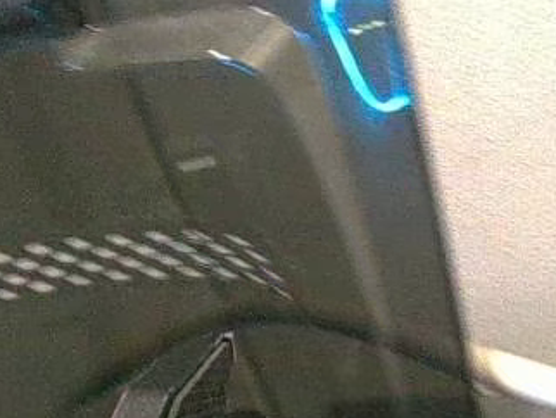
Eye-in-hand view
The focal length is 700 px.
(1) Assess if the surface at (4,337) is at a larger distance from the camera than the surface at (332,106). (Y/N)
Solution: Y.
(2) Can you tell if the surface at (11,266) is more than 66 cm away from the camera? (Y/N)
Solution: N.
(3) I need to know which of the surface at (206,275) and the surface at (230,2) is farther from the camera.
Solution: surface at (206,275)
(4) In this photo, does the surface at (90,23) lie less than 20 cm from the point the shot was taken from? (Y/N)
Solution: N.
(5) Estimate the true distance between the surface at (11,266) and the surface at (4,337). Measure in cm.
Solution: 4.3
(6) What's the z-distance of the surface at (211,246) from the camera in cm?
Solution: 31.6
(7) Judging from the image, how far is the surface at (90,23) from the surface at (230,2) in cm?
Solution: 5.9
